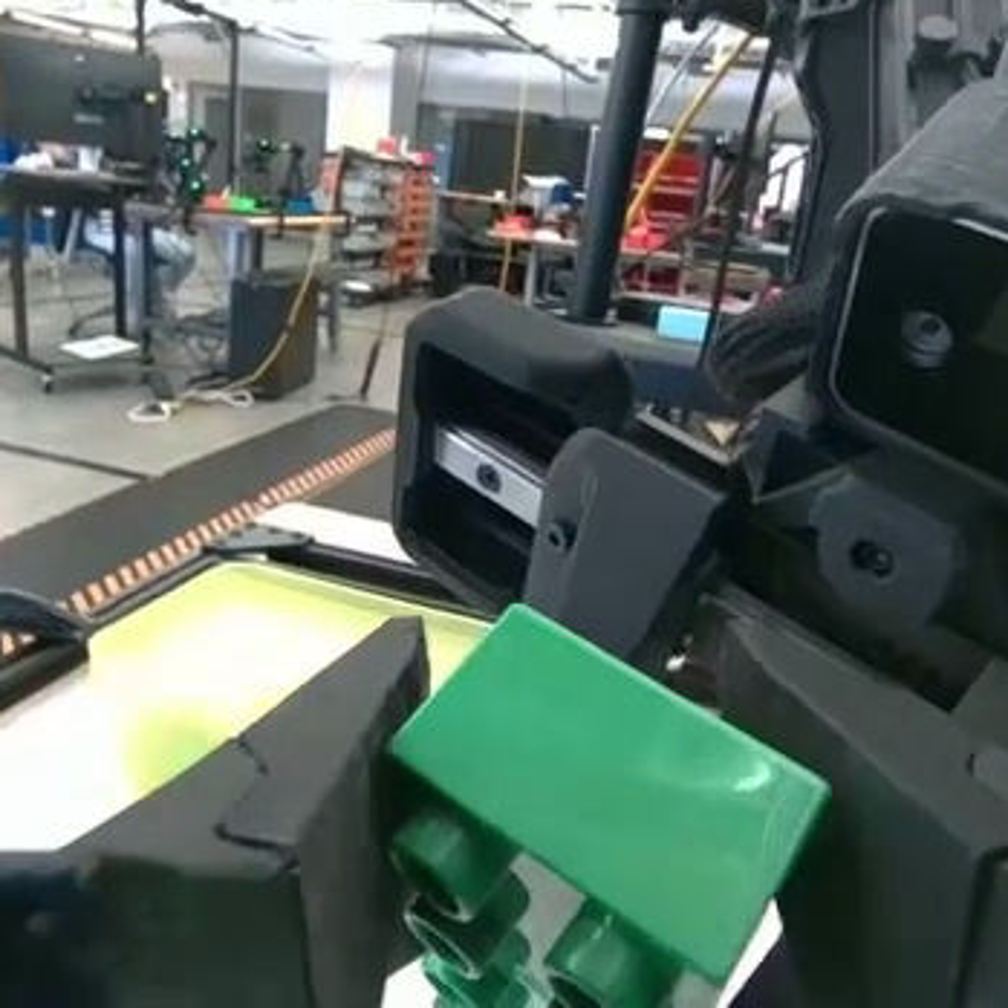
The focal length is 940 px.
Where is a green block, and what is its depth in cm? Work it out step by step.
Position in the image: (590, 775)
Opposite edges: (412, 720), (757, 919)
Size in pixels = √((757 − 412)² + (919 − 720)²) = 398 px
Physical size ≈ 3.0 cm
Distance = focal length × physical size ÷ size in pixels = 940 × 3.0 ÷ 398 = 7.1 cm
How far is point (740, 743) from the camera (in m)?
0.07
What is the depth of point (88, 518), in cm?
275.2
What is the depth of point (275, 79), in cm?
516.5
